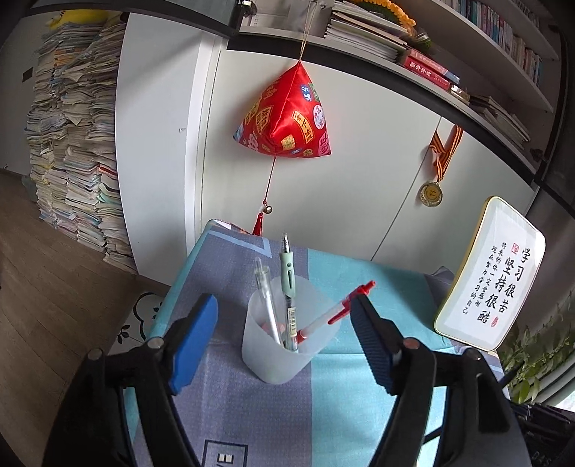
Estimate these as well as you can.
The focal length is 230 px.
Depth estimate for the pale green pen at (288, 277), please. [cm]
I'd say 18.9 cm.
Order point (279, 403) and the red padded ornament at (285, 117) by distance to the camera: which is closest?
Point (279, 403) is closer to the camera.
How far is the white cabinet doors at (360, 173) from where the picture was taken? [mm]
I'd say 518 mm.
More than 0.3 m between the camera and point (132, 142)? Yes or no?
Yes
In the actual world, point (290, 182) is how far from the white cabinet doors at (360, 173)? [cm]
Around 17.2 cm, point to point.
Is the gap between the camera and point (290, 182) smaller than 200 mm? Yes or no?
No
